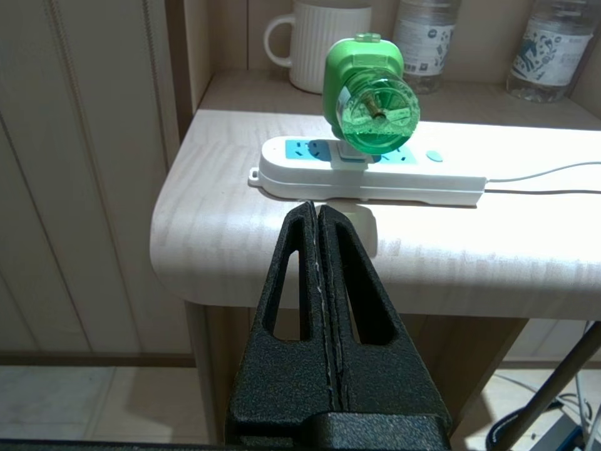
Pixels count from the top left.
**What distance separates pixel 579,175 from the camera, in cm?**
36.3cm.

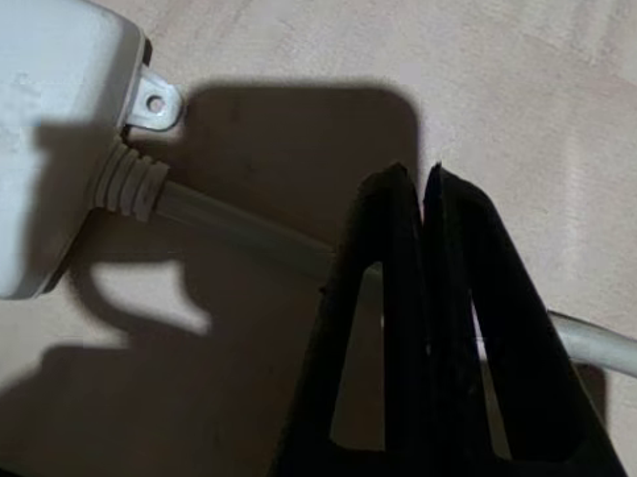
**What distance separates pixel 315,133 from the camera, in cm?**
17.5cm.

